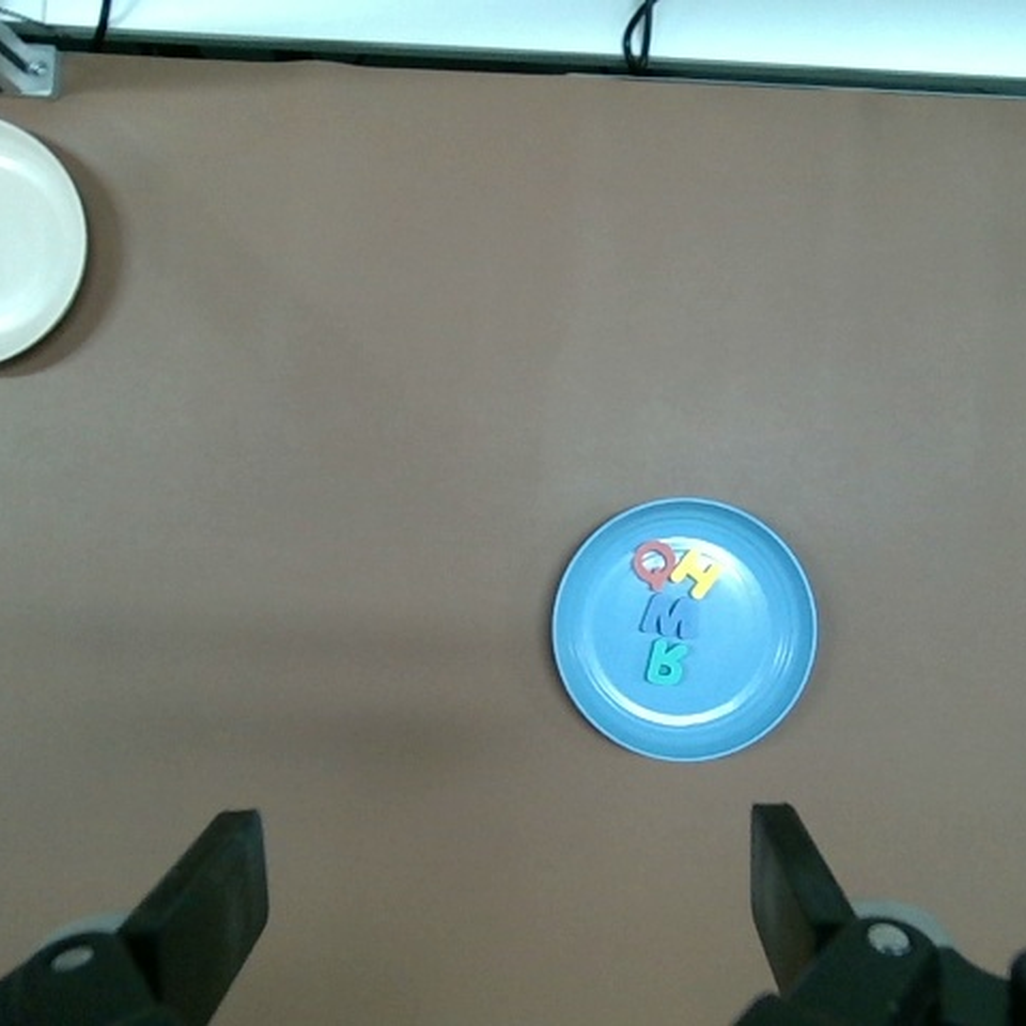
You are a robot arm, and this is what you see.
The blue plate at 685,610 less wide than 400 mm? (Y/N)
Y
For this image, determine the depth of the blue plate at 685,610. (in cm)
approx. 63.5 cm
